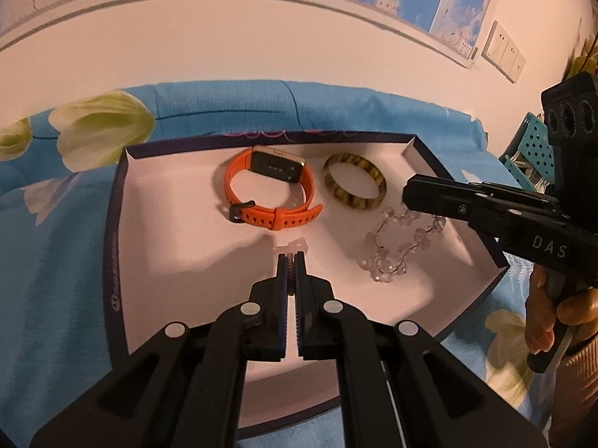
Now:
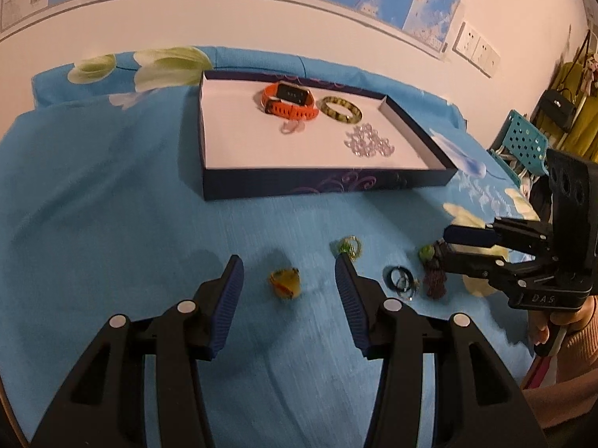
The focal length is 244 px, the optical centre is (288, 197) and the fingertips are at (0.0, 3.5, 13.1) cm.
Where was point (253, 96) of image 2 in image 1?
[213, 177]
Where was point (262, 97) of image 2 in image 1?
[226, 189]
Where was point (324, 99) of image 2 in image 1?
[328, 162]
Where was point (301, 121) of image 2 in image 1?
[291, 231]
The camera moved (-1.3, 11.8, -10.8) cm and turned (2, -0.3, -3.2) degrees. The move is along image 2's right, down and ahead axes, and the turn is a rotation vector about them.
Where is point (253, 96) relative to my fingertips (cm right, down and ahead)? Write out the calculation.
In image 1: (213, 177)
Lens distortion: too large to triangulate
Depth: about 29.0 cm
Right of the camera: about -4.4 cm
Down from the camera: about -12.9 cm
Offset = (right, down, depth) - fingertips = (-4.4, -12.9, 29.0) - (0.0, 3.5, 13.1) = (-4.4, -16.4, 15.9) cm
Would closing now pinch that exact spot? no
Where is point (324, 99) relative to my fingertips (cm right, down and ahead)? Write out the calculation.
In image 1: (328, 162)
Lens distortion: too large to triangulate
Depth: about 32.5 cm
Right of the camera: about 5.2 cm
Down from the camera: about -14.1 cm
Offset = (right, down, depth) - fingertips = (5.2, -14.1, 32.5) - (0.0, 3.5, 13.1) = (5.2, -17.6, 19.4) cm
Would closing now pinch that exact spot? no
